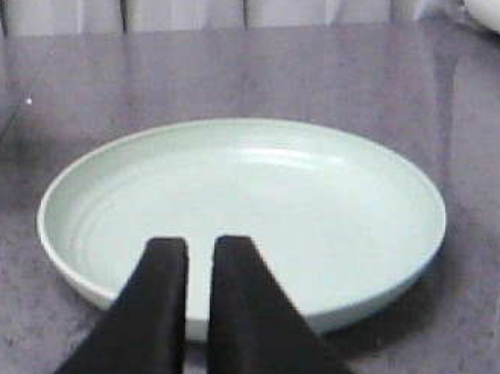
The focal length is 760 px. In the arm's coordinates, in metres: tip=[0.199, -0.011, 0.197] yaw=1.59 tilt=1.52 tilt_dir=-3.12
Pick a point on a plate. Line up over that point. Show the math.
Plate: pixel (342, 218)
Where the gripper would land: below the picture
Error right in the picture ~ 0.074 m
Error up in the picture ~ 0.238 m
Picture right, in the arm's axes = (cos(yaw), sin(yaw)) = (cos(1.59), sin(1.59)) = (-0.019, 1.000)
Picture up, in the arm's axes = (-sin(yaw), cos(yaw)) = (-1.000, -0.019)
Move = error right * picture right + error up * picture up = 0.074 * (-0.019, 1.000) + 0.238 * (-1.000, -0.019) = (-0.239, 0.069) m
Target = tip + move = (0.199, -0.011) + (-0.239, 0.069) = (-0.040, 0.058) m
Length of the move = sqrt((-0.239)**2 + 0.069**2) = 0.249 m
Lined up already (within 0.02 m)? 0.249 >= 0.02, so no
